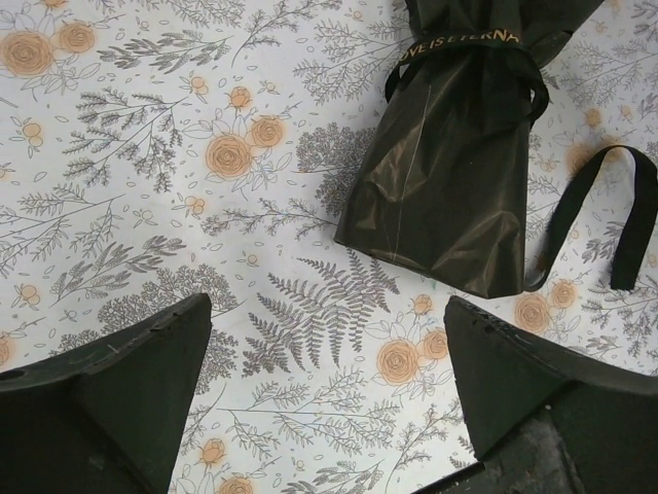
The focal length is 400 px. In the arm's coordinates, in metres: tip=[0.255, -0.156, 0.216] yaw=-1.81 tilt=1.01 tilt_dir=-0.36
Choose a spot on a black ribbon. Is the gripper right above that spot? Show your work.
Black ribbon: at (635, 234)
Spot straight below the gripper: (281, 302)
Error right in the picture ≈ 0.373 m
Error up in the picture ≈ 0.078 m
Picture right, in the arm's axes = (cos(yaw), sin(yaw)) = (cos(-1.81), sin(-1.81)) = (-0.237, -0.972)
Picture up, in the arm's axes = (-sin(yaw), cos(yaw)) = (0.972, -0.237)
Move = error right × picture right + error up × picture up = 0.373 × (-0.237, -0.972) + 0.078 × (0.972, -0.237) = (-0.013, -0.381) m
New position = tip + move = (0.255, -0.156) + (-0.013, -0.381) = (0.242, -0.537) m
Length of the move = √((-0.013)² + (-0.381)²) = 0.381 m
Lined up (within 0.02 m)? 0.381 ≥ 0.02, so no
